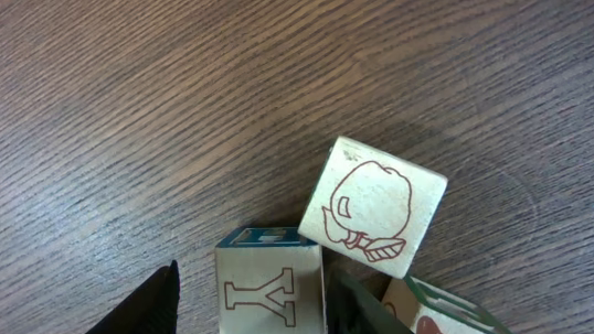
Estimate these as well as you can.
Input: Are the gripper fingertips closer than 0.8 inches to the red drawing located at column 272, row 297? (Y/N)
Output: Y
